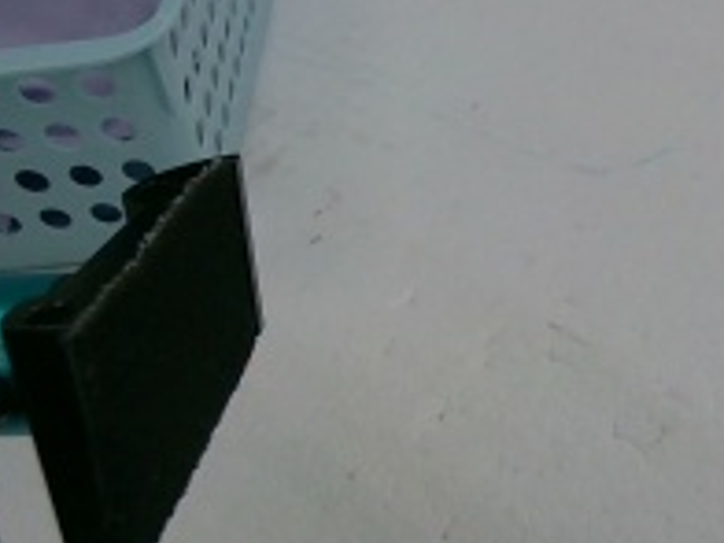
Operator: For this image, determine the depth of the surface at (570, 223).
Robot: I'd estimate 10 inches.
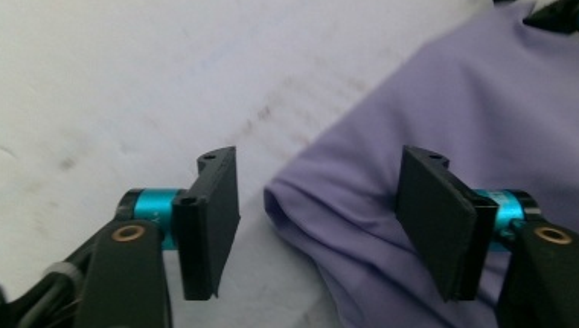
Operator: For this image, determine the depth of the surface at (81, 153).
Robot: I'd estimate 5 inches.
